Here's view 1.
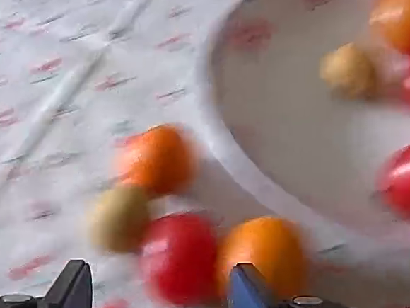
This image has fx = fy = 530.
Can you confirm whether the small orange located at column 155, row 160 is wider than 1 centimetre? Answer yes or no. Yes
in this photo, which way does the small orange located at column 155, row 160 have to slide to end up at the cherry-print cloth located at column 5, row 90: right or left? Left
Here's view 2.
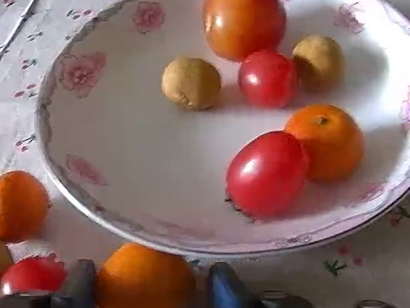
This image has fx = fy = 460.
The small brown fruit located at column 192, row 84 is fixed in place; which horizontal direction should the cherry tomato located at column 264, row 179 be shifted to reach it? Left
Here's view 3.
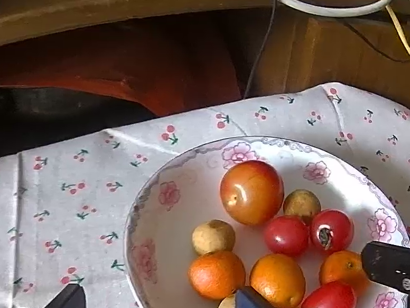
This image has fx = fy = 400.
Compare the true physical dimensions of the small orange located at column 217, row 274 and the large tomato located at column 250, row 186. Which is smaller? The small orange
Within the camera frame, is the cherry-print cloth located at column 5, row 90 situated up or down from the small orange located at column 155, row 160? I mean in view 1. Up
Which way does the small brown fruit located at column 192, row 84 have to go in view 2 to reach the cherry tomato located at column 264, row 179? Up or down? Down
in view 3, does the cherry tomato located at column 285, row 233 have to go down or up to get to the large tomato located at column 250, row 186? Up
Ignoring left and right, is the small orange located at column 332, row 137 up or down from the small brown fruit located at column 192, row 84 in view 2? Down
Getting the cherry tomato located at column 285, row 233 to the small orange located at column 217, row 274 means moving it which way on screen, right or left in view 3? Left
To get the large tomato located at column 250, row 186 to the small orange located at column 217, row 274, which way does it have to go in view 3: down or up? Down
